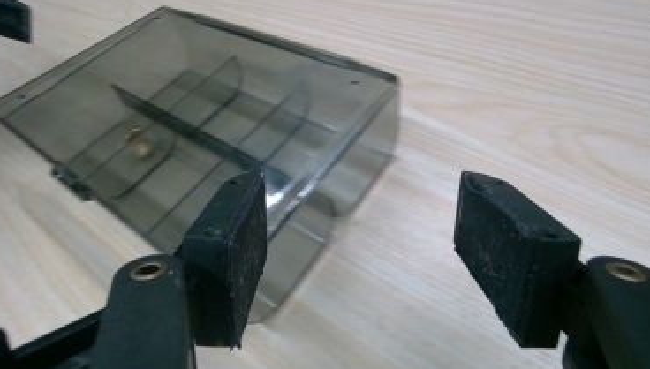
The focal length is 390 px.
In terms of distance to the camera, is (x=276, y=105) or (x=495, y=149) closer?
(x=495, y=149)

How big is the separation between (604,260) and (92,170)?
0.26 m

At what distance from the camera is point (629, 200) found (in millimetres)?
174

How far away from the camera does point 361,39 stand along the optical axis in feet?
0.93

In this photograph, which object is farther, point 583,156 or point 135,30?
point 135,30

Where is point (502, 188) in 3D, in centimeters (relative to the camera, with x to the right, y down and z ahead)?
(4.1, 0.1, 8.7)

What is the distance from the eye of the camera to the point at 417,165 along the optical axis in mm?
205

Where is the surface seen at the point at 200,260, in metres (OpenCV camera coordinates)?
(-0.023, 0.014, 0.070)

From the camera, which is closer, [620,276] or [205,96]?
[620,276]

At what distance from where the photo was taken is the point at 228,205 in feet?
0.27

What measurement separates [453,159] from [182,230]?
0.15 meters

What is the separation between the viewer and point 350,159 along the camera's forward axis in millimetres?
168

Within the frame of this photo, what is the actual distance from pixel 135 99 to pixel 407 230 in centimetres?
18.7

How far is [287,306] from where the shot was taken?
0.17 m

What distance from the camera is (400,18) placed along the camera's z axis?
291 millimetres

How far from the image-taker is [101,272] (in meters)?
0.20

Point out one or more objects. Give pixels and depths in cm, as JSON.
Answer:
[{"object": "box", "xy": [195, 113], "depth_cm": 25.9}]

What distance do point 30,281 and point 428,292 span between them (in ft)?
0.66
